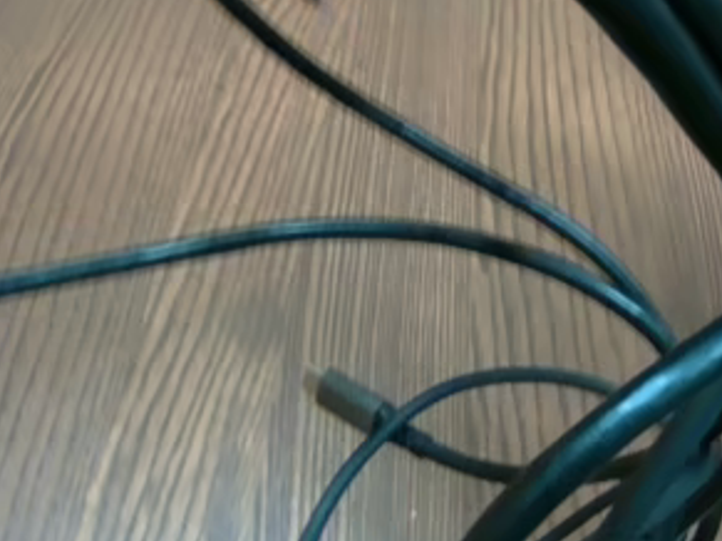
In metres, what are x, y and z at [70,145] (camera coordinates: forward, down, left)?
(0.498, -0.072, 0.167)

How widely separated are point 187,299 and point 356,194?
0.357ft

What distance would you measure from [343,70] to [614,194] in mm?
191

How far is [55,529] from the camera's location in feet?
1.142

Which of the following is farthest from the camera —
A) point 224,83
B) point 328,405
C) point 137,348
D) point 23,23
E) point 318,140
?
point 23,23

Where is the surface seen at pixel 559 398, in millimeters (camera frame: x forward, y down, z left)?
(367, 60, -93)

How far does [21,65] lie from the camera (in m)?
0.548

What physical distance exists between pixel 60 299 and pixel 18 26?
9.52 inches

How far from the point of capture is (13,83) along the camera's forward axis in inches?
21.16

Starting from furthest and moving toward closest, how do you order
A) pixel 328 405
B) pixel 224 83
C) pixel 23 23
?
pixel 23 23 > pixel 224 83 > pixel 328 405

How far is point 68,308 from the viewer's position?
1.384 ft

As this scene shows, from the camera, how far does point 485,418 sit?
363mm

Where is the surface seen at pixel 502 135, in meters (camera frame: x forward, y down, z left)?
(0.479, -0.079, -0.085)

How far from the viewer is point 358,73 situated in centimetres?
52.3

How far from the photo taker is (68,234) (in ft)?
1.488

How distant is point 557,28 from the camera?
540 millimetres

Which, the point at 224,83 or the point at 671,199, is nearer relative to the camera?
the point at 671,199

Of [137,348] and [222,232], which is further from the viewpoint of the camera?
[222,232]

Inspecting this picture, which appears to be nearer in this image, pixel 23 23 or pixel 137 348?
pixel 137 348

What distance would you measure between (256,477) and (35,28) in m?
0.371

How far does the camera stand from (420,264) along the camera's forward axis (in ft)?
1.385

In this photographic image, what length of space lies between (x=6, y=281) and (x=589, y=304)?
29.9 cm

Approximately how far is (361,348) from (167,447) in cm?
9.9
